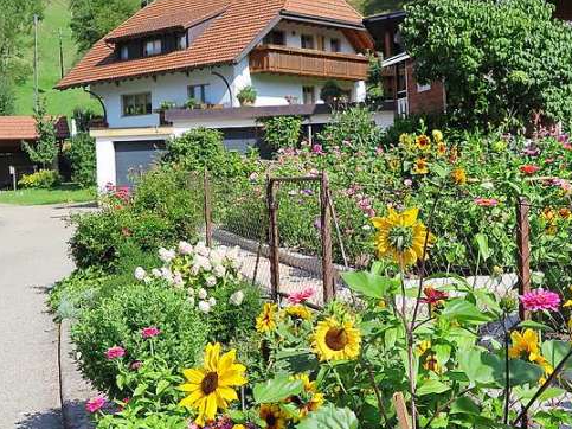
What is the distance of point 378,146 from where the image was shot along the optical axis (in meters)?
14.1

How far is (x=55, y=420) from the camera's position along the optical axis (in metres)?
6.15

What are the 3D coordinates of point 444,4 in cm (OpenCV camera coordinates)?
(276, -366, 1429)

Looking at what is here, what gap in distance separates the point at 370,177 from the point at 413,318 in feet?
25.4

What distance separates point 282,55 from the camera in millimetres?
34426

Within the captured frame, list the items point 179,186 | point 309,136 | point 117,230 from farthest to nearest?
point 309,136, point 179,186, point 117,230

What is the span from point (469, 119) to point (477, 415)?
40.7 ft

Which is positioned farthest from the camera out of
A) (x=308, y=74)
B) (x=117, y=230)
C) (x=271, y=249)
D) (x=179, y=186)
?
(x=308, y=74)

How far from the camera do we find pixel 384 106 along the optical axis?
31.5 m

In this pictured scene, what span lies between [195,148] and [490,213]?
16.2 metres

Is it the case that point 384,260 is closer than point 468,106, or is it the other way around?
point 384,260

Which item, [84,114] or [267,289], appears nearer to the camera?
[267,289]

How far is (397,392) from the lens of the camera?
6.95ft

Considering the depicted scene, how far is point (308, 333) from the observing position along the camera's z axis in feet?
11.4

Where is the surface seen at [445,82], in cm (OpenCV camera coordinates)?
(274, -226, 1413)

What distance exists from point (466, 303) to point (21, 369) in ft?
19.9

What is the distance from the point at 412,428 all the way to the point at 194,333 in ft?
9.80

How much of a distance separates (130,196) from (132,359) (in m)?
8.69

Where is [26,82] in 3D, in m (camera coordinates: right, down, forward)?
(-19.27, -9.94, 64.99)

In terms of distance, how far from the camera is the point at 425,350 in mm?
2607

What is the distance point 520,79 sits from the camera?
43.7 ft

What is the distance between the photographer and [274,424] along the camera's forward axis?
2.63 meters

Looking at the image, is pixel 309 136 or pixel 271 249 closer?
pixel 271 249
